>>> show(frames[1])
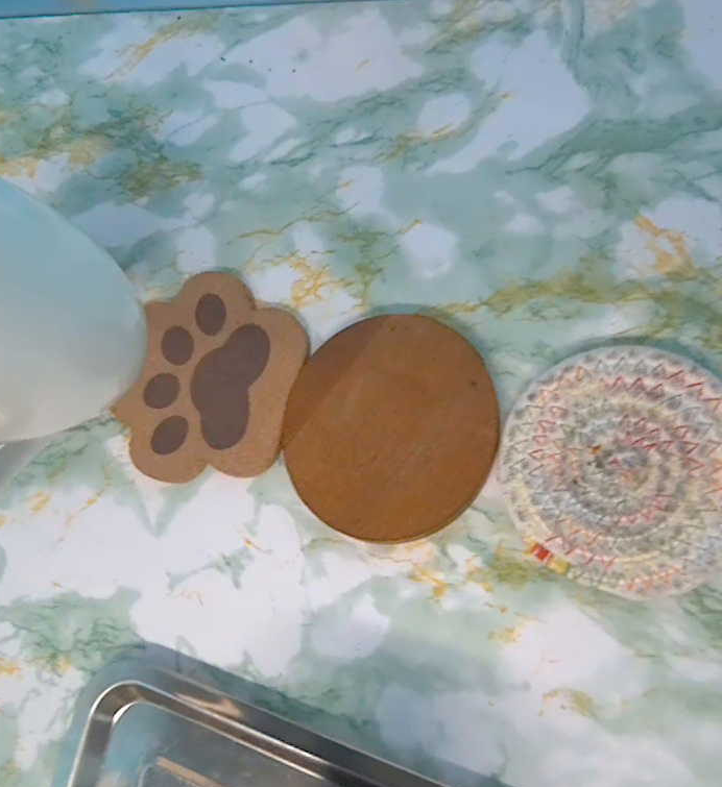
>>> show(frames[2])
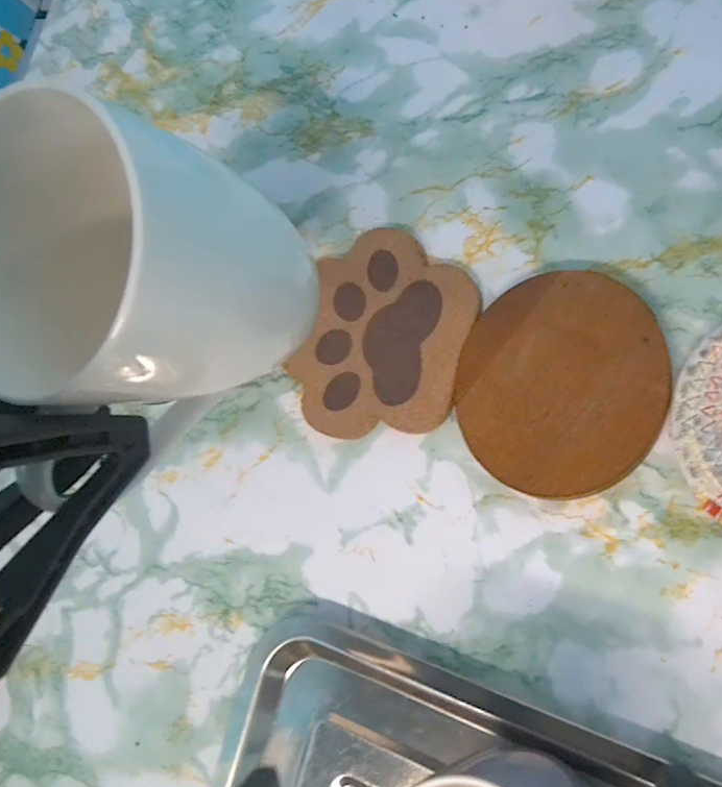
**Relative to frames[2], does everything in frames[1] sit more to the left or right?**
left

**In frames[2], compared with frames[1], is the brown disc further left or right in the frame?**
right

